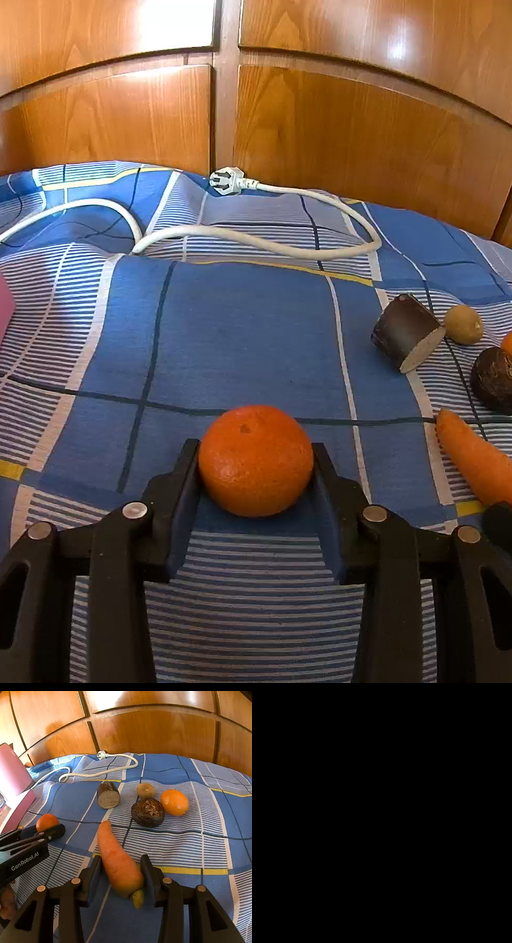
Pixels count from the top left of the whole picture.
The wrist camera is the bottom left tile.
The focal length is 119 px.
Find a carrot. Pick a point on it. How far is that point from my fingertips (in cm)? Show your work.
Where the fingertips would meet: pixel (122, 858), depth ≈ 12.9 cm
Carrot: pixel (118, 861), depth ≈ 9.9 cm
Forward = object depth − fingertip depth = 9.9 − 12.9 = -3.0 cm
Right of the fingertips ≈ -0.3 cm
Down from the fingertips ≈ -0.6 cm
Straight-line distance = √(forward² + right² + down²) = √((-3.0)² + (-0.3)² + (-0.6)²) = 3.1 cm
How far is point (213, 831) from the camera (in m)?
0.117
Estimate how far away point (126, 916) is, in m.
0.083
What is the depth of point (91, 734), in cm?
29.3
